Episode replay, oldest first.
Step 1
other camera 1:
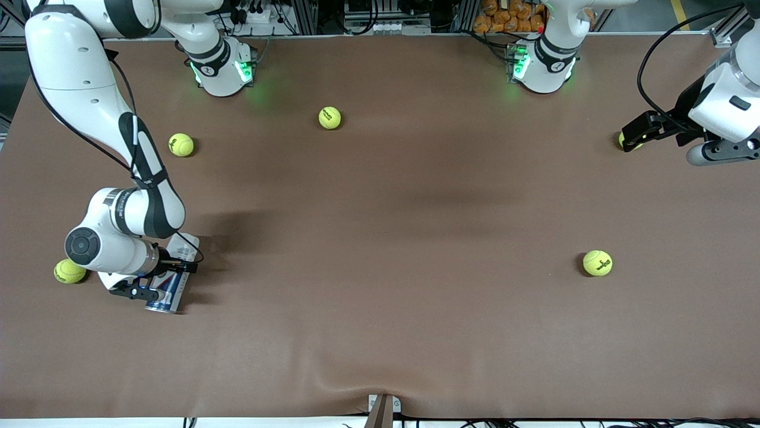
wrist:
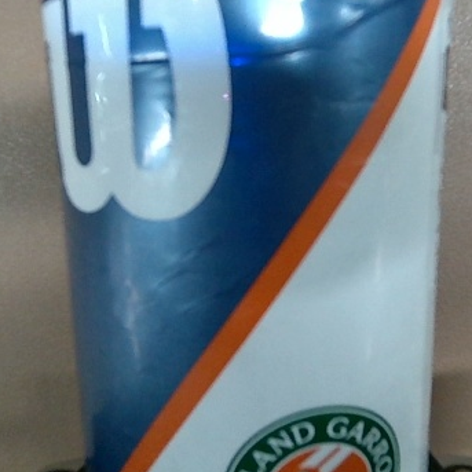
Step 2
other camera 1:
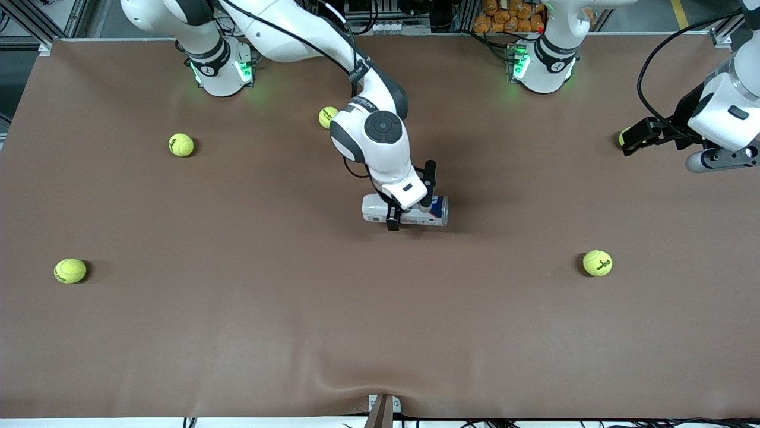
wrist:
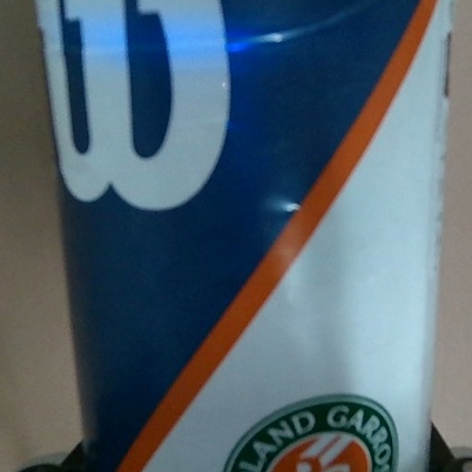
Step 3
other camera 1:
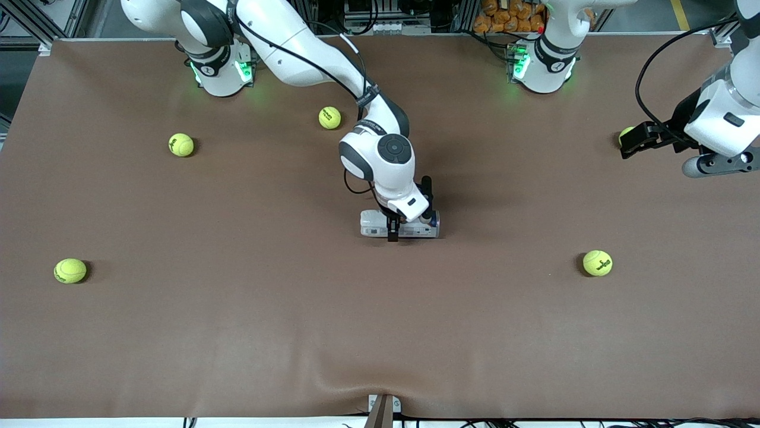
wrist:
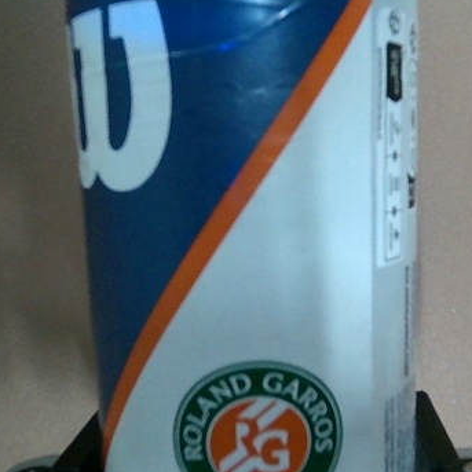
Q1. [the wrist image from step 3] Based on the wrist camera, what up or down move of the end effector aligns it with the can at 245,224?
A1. Up 6.7cm

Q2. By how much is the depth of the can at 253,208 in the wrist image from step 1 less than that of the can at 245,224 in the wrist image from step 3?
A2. 2.5cm

